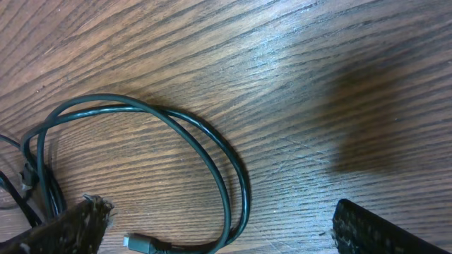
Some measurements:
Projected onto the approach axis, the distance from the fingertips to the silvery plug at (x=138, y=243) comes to 51 mm.
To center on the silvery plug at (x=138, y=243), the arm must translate left.
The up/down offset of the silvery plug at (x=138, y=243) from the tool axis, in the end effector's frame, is 85 mm down.
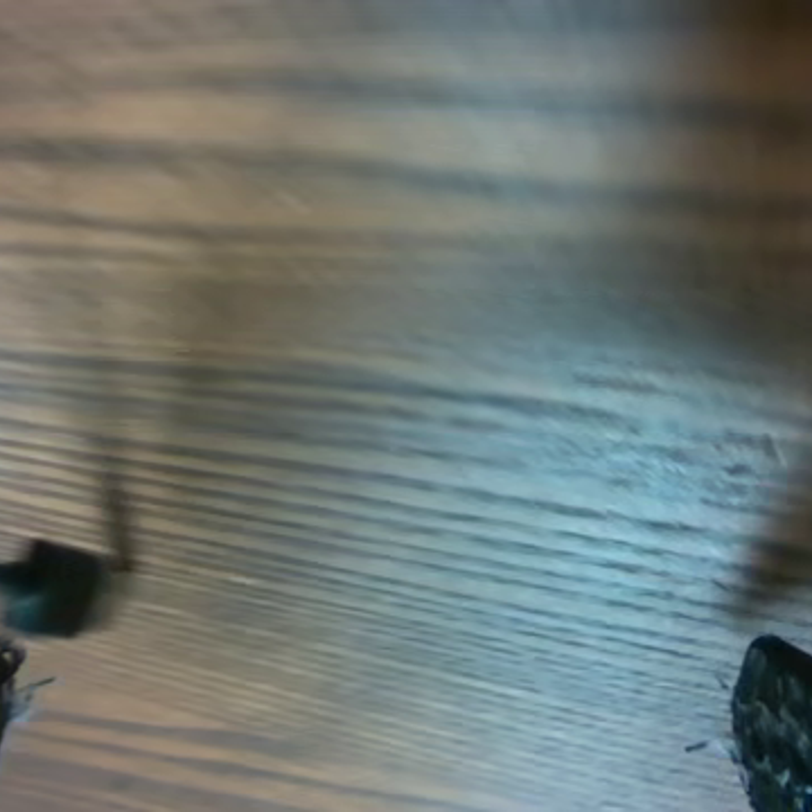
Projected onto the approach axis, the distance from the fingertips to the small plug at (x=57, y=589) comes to 51 mm.
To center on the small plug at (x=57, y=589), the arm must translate left.
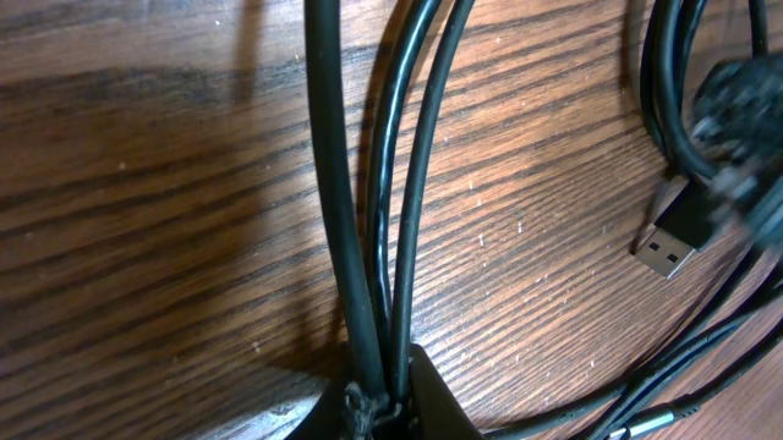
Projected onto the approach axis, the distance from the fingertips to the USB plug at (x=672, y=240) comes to 41 mm.
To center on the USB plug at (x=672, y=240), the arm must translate right.
